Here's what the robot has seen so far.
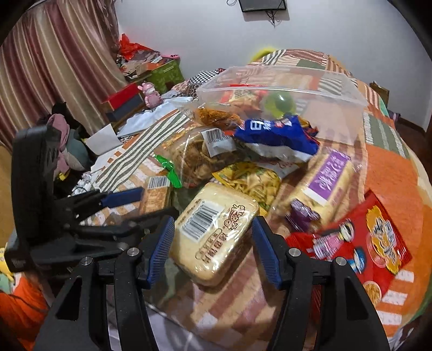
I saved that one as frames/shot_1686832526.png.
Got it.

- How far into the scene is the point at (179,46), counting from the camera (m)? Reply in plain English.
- Close to 1.399 m.
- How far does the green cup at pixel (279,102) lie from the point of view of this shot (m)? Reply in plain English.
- Close to 0.195 m.
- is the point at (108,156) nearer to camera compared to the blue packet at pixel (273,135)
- Nope
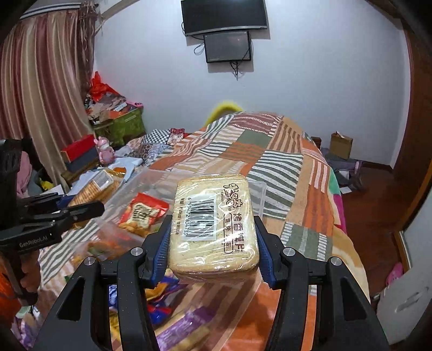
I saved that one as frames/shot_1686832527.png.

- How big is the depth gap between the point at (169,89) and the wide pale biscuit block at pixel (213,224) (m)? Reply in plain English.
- 1.412 m.
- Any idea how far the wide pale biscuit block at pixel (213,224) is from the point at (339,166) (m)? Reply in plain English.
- approx 1.491 m
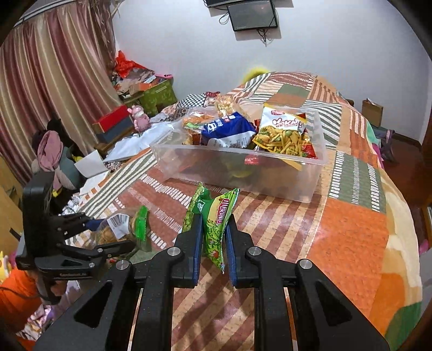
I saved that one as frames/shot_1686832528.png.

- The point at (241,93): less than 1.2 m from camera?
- Yep
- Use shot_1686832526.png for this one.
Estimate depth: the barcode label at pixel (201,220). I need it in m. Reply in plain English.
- I'd estimate 0.121 m.
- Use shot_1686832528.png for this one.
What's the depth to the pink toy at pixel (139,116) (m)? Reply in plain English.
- 1.043 m.
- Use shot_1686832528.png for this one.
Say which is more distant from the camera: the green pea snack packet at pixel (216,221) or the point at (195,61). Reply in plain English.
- The point at (195,61) is the more distant one.
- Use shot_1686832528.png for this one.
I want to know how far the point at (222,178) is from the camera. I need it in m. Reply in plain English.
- It's roughly 0.239 m from the lens.
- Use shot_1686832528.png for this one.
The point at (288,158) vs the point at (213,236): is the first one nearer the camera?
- Nope
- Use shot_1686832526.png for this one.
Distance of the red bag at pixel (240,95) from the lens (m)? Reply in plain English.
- The camera is 0.214 m from the red bag at pixel (240,95).
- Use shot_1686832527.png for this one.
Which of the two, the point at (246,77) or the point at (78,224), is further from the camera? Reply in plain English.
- The point at (246,77).
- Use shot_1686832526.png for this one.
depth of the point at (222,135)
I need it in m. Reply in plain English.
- Estimated at 0.184 m.
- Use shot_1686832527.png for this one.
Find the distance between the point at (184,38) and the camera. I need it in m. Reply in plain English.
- Somewhere near 1.144 m.
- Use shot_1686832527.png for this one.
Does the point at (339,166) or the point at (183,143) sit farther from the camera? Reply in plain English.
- I think the point at (339,166).
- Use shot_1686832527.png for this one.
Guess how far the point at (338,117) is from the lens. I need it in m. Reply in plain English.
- 1.181 m, roughly.
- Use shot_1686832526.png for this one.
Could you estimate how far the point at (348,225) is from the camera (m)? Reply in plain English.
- About 0.082 m.
